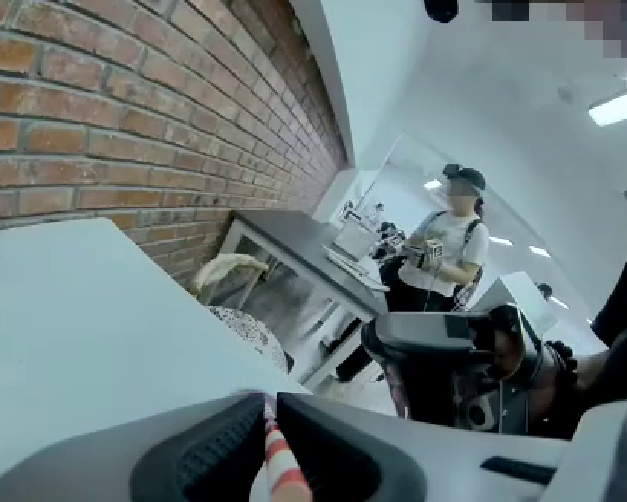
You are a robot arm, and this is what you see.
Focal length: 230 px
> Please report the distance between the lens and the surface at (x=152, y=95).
0.402 m
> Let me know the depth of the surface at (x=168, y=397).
0.212 m
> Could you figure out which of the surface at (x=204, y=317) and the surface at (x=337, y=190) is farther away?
the surface at (x=337, y=190)
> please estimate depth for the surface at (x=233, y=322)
0.889 m
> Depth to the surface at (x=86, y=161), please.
0.334 m
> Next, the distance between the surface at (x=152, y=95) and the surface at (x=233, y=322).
0.816 m
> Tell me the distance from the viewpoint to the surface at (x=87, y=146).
0.322 m
